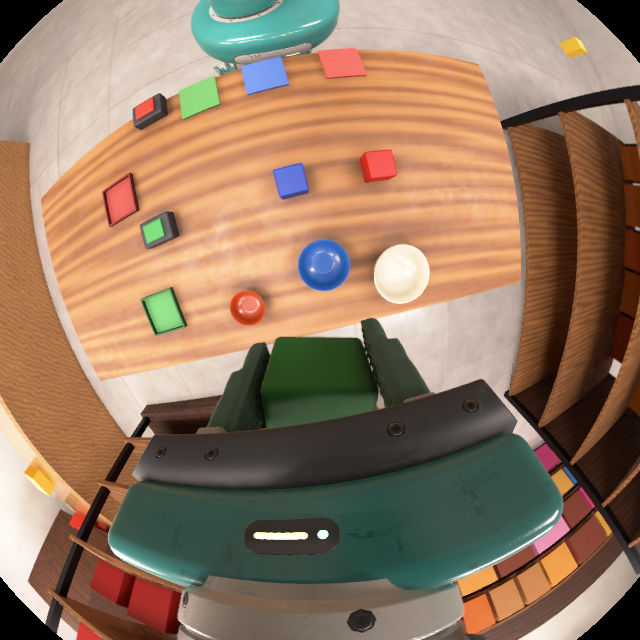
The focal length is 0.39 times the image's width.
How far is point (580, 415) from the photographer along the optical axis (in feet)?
3.673

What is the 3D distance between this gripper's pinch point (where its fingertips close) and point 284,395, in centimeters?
5.2

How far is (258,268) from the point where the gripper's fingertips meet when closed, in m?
0.386

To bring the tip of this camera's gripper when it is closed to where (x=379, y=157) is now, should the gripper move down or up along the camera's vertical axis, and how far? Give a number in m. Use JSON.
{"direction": "up", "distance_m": 0.314}

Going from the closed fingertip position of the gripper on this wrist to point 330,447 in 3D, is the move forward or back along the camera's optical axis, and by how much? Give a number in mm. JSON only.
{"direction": "back", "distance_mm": 98}

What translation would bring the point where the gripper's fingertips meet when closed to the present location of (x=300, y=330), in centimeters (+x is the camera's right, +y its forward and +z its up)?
(-4.1, 40.1, -0.8)

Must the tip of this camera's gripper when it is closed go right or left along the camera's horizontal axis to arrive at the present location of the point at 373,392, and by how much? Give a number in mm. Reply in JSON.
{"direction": "right", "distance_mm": 27}

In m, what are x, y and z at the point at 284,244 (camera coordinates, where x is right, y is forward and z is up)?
(-0.072, 0.482, 0.153)

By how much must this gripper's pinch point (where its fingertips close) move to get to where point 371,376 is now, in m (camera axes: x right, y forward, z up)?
(0.028, -0.036, -0.012)

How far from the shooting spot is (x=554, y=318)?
142.3 cm

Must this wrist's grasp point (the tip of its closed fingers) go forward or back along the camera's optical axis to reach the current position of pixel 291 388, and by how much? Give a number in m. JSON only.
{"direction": "back", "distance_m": 0.046}

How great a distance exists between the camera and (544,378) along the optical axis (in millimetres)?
1665

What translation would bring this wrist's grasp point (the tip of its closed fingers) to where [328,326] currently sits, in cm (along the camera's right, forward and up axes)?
(2.2, 40.1, 0.1)

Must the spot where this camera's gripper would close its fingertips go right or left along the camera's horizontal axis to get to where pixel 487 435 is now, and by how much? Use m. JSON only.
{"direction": "right", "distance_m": 0.041}

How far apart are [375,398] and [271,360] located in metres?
0.056

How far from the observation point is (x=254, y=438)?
6.2 cm

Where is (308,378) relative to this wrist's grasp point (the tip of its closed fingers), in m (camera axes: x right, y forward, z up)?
(-0.003, -0.039, -0.012)

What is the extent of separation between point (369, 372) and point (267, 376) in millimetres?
50

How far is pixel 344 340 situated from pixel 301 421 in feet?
0.186

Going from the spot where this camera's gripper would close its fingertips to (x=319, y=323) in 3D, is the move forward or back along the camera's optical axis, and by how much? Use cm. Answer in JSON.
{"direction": "forward", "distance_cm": 39.7}
